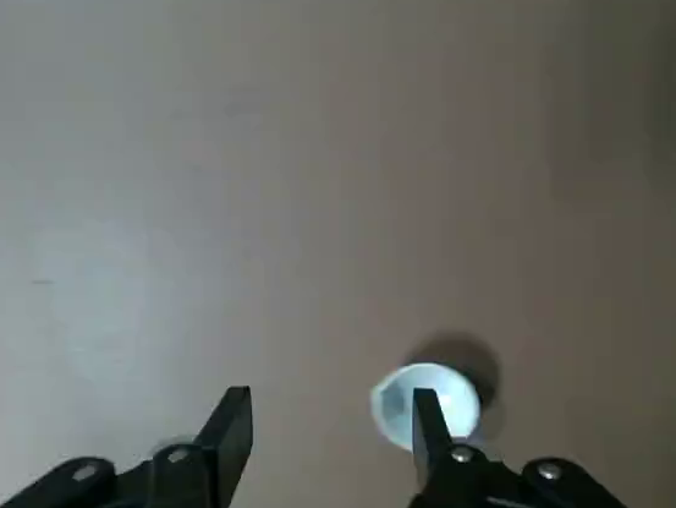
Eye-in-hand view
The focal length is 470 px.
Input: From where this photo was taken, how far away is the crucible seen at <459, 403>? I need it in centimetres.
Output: approximately 31.6 centimeters
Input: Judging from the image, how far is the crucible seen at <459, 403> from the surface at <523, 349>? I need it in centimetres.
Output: approximately 5.7 centimeters
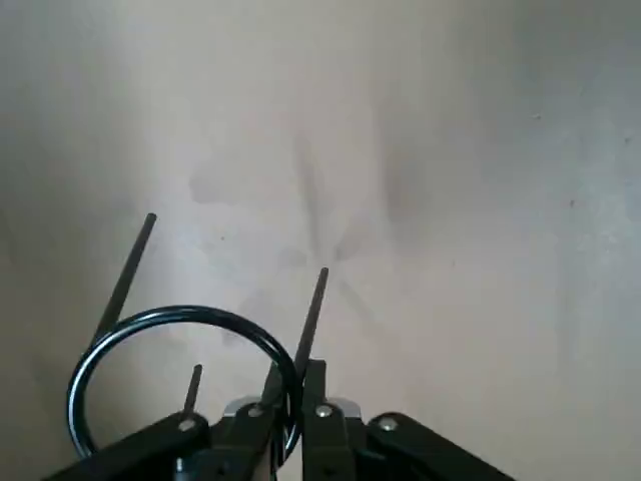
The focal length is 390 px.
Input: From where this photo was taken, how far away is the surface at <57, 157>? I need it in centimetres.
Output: approximately 26.7 centimeters
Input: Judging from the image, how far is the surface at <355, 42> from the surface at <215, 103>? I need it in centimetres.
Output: approximately 9.8 centimeters
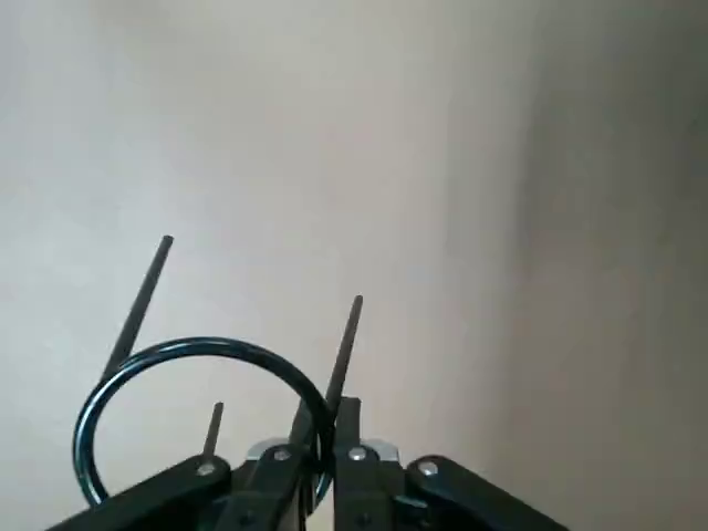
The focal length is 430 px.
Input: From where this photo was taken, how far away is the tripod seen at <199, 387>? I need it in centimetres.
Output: approximately 38.9 centimeters
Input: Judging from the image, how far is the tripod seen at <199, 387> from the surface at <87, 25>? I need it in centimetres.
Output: approximately 31.0 centimeters
